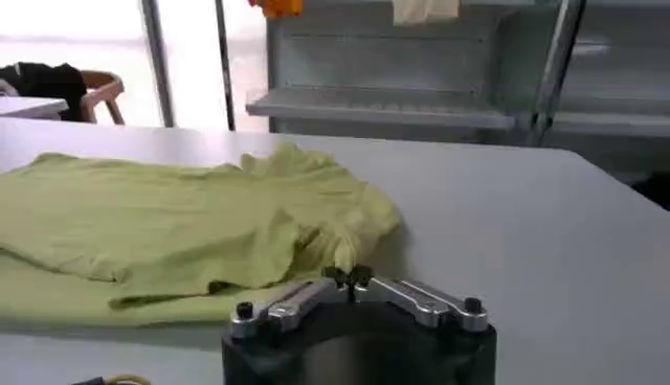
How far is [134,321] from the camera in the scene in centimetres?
23.6

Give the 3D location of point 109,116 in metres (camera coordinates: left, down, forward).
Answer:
(1.307, -0.469, 1.953)

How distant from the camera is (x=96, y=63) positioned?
1882 millimetres

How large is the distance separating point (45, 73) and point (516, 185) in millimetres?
2076

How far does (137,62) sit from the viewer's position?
1.844 metres

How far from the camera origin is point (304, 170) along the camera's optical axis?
46.8cm

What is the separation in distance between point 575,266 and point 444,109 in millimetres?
979

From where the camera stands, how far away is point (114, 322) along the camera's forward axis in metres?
0.237

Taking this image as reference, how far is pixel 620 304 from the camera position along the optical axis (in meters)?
0.270

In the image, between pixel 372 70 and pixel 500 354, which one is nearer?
pixel 500 354

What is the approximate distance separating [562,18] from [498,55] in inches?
17.69

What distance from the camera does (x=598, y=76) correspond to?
1.353m

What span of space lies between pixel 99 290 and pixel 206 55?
1765mm

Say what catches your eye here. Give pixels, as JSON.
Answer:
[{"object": "fabric", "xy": [344, 250]}]

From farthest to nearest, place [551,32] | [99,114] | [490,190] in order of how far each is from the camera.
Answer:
1. [99,114]
2. [551,32]
3. [490,190]

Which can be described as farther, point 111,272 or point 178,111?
point 178,111

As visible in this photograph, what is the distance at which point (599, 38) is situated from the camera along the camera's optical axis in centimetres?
129.6

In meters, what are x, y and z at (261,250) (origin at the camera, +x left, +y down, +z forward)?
(0.065, 0.043, 0.288)
